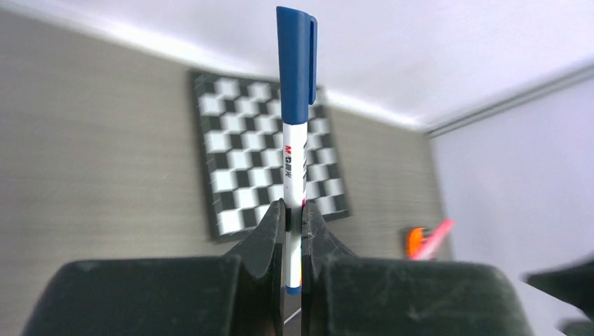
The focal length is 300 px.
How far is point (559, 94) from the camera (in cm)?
76.6
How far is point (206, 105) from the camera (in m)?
0.55
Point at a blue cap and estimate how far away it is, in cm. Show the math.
Pixel: (295, 22)
Edge pixels: (279, 65), (316, 65)
Size in pixels = 316 - 279 = 37 px
Real size ≈ 1.4 cm
Distance = focal length * real size / size in pixels = 300 * 1.4 / 37 = 11.4 cm
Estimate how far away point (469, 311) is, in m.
0.03
